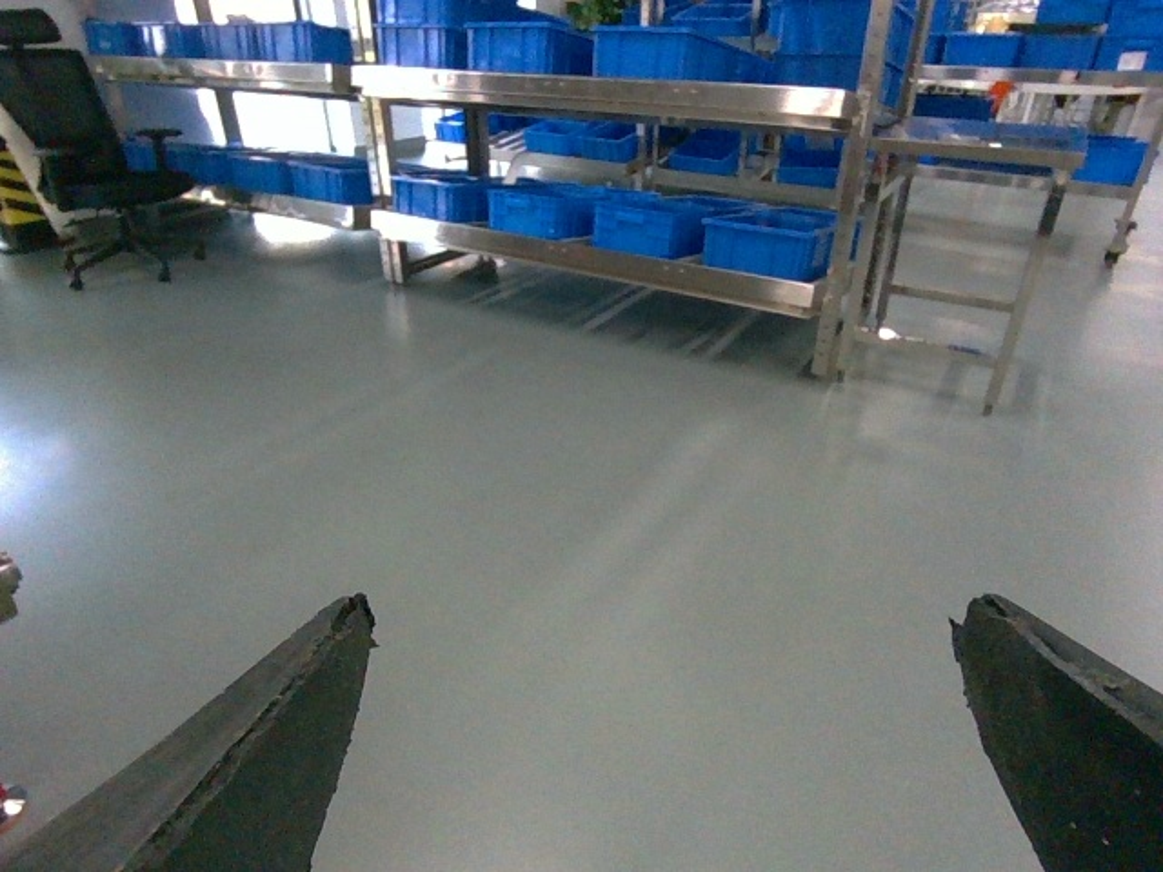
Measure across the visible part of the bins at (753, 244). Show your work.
True size ≈ 40.0 cm
Edge pixels: (704, 244), (831, 244)
Size in the image = 831 − 704 = 127 px
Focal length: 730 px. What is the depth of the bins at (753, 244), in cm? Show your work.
Depth = focal length × true size ÷ size in the image = 730 × 40.0 ÷ 127 = 229.9 cm
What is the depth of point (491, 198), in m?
2.661
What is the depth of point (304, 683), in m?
0.079
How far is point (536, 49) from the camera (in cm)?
234.4
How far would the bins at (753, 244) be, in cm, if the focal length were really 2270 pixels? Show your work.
Depth = focal length × true size ÷ size in the image = 2270 × 40.0 ÷ 127 = 715.0 cm
